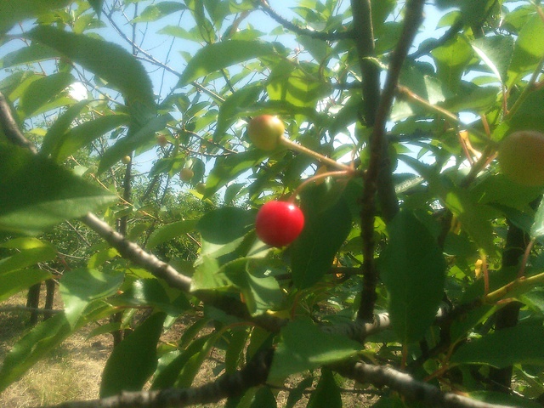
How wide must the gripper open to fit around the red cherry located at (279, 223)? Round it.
Around 2 centimetres, I'd say.
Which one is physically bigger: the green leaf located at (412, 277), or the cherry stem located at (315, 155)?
the green leaf
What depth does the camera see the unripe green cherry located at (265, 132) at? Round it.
23 centimetres from the camera.
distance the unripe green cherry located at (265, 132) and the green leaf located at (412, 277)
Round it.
About 9 centimetres apart.
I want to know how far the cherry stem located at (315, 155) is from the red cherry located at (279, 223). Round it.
Close to 3 centimetres.
